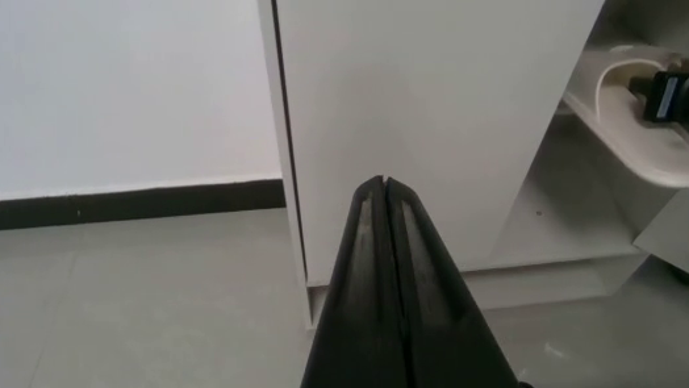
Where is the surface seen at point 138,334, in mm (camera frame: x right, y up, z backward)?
(-329, -225, -673)

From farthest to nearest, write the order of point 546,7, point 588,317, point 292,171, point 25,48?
point 588,317, point 25,48, point 292,171, point 546,7

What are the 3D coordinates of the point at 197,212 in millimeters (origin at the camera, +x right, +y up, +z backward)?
(-277, -35, -807)

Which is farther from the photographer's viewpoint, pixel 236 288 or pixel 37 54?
pixel 236 288

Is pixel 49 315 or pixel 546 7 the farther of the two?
pixel 49 315

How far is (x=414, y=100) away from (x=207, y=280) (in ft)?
1.696

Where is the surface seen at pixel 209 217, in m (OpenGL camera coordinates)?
(-0.254, -0.045, -0.804)

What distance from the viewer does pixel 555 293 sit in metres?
0.731

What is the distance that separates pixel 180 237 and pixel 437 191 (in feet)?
1.690

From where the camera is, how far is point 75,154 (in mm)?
703

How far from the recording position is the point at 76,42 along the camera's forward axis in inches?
23.03

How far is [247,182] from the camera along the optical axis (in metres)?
0.779

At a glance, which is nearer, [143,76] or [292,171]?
[292,171]

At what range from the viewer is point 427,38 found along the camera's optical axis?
337 millimetres

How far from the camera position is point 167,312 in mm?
696

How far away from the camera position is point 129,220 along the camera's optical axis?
79.8 centimetres

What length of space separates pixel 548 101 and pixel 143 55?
0.528 m

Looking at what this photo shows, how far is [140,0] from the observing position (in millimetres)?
558

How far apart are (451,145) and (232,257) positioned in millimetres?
482

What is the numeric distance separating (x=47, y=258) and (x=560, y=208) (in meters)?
0.876

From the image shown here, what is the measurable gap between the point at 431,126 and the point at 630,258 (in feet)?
1.656

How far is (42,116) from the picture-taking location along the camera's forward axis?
2.135 ft

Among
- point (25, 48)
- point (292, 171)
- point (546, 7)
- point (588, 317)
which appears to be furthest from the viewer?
point (588, 317)
